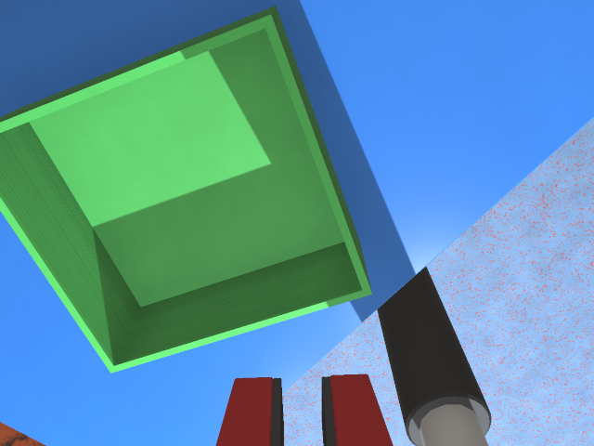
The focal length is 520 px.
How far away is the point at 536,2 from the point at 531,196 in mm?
825

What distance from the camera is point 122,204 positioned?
45.1cm

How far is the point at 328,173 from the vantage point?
1.151 feet

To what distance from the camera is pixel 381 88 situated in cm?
41.0

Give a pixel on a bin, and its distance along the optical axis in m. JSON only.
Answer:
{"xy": [183, 196], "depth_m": 0.447}

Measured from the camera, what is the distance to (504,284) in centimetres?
123.0

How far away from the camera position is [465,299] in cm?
124.9

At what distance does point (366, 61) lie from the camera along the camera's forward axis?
0.401 m

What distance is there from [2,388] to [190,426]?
0.660 feet

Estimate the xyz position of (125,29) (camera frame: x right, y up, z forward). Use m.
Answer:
(-0.129, 0.146, 0.391)

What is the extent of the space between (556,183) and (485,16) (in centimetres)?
84.4

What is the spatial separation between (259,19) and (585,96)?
10.77 inches

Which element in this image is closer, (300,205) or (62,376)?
(300,205)

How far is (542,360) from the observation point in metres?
1.331

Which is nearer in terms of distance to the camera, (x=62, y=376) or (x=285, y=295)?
(x=285, y=295)

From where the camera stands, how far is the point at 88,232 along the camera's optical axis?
451 mm

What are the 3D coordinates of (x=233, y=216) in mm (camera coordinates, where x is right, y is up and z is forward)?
(-56, 5, 456)

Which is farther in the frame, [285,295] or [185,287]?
[185,287]
